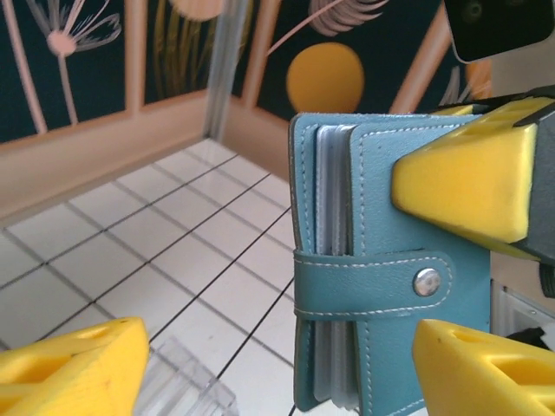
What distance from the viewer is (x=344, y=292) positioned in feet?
0.35

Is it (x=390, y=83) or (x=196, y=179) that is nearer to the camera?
(x=390, y=83)

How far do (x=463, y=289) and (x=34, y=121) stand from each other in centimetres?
62.1

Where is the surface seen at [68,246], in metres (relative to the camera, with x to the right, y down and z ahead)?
(-0.321, 0.057, 0.528)

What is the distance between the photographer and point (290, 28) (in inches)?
28.93

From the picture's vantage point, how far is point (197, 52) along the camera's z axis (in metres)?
0.76

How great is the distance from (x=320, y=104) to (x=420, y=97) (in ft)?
0.70

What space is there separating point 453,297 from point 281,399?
387mm

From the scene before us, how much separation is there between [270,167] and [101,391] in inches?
32.33

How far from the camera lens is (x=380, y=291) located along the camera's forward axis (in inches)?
4.21

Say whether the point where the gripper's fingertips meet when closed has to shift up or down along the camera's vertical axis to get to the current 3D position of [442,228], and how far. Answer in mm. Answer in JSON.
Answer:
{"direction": "up", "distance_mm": 28}

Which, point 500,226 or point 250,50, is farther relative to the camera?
point 250,50

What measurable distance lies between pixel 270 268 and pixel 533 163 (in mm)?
531

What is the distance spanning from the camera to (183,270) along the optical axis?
55.1 centimetres

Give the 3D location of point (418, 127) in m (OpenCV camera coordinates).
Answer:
(0.044, -0.026, 0.106)

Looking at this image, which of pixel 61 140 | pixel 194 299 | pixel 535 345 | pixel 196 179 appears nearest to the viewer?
pixel 535 345

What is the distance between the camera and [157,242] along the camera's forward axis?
58.2cm

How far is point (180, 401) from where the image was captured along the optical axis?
1.323ft

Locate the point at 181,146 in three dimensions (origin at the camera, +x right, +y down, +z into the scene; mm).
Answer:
(-229, -156, 832)

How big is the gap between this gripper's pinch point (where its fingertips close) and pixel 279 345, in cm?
43.3

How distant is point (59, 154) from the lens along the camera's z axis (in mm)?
588

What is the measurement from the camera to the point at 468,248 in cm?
11.7

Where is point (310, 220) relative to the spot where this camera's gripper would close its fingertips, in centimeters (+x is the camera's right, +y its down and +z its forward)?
(0.9, -3.1, 1.1)

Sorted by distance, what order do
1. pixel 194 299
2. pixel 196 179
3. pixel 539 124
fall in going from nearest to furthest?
pixel 539 124 < pixel 194 299 < pixel 196 179

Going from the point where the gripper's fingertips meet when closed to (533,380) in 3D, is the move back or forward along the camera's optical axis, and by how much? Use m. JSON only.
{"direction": "back", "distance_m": 0.025}

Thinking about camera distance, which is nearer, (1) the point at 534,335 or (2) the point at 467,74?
(1) the point at 534,335
